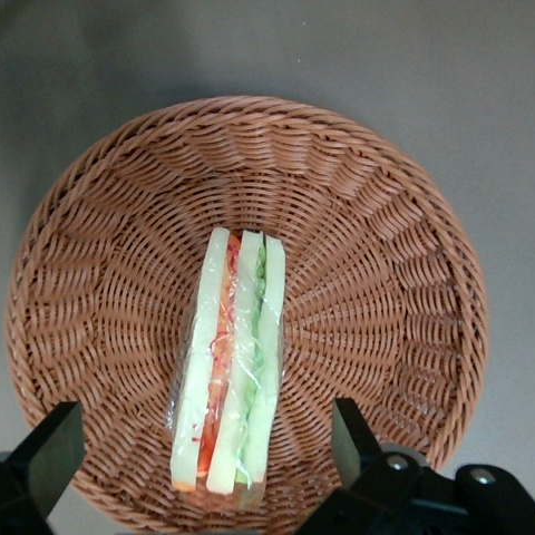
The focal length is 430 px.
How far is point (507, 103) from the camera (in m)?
0.293
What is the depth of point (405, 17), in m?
0.287
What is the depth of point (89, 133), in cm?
29.6
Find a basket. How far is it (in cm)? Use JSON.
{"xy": [377, 280], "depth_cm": 29.7}
